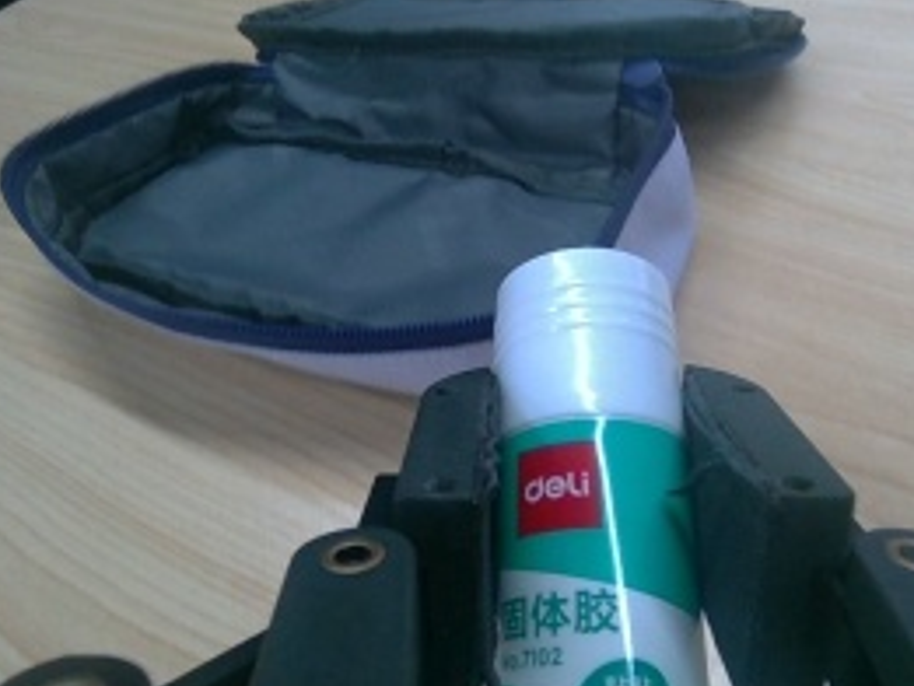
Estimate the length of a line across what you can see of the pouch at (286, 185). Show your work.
Physical size ≈ 21.5 cm
Opposite edges: (1, 178), (691, 196)
Size in pixels = √((691 − 1)² + (196 − 178)²) = 690 px
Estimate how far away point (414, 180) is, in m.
0.271
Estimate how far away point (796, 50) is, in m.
0.261
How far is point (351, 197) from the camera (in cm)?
27.1
